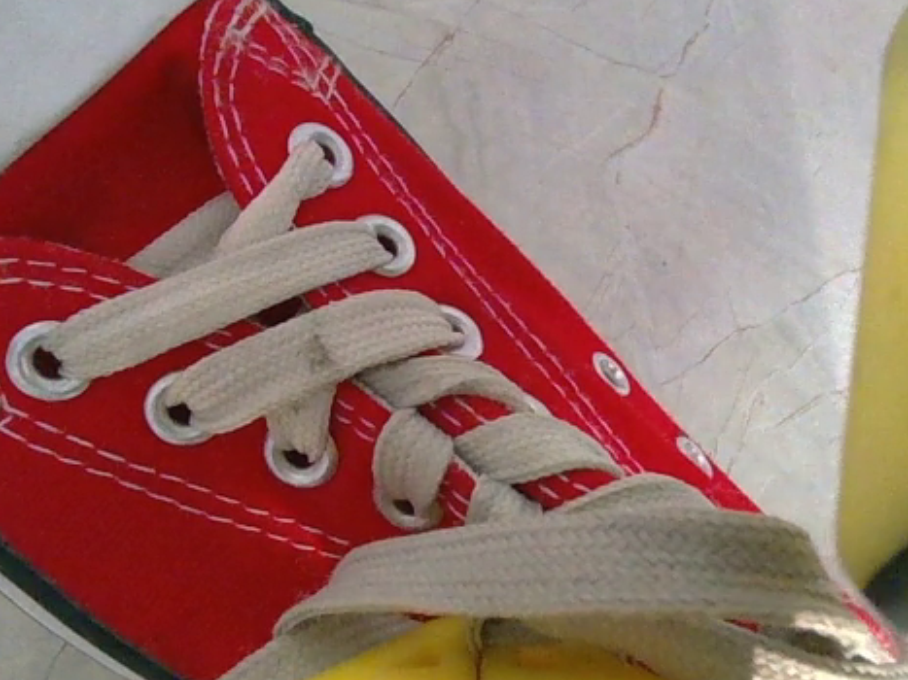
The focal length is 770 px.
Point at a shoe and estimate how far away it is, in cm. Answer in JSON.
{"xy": [140, 381], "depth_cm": 9.7}
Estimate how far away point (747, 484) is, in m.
0.17
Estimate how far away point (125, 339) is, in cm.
9.3
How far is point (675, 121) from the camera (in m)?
0.19
